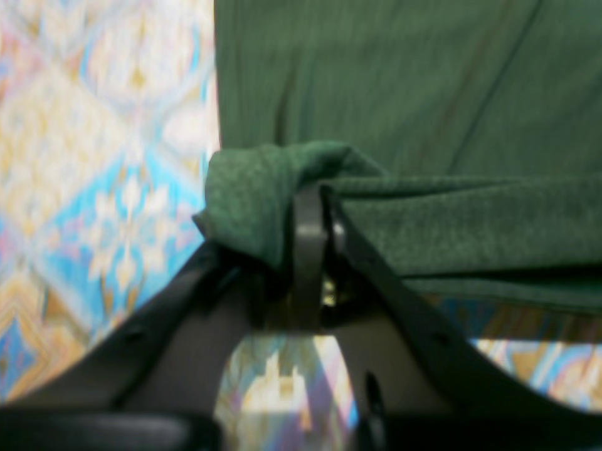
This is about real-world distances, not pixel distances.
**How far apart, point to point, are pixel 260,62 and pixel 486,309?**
approx. 20 cm

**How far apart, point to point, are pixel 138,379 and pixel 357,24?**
approx. 25 cm

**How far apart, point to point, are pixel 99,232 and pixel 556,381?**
approx. 26 cm

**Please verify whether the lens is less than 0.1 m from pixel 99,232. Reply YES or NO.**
NO

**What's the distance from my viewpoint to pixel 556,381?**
approx. 16 cm

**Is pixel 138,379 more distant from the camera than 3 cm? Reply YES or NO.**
YES

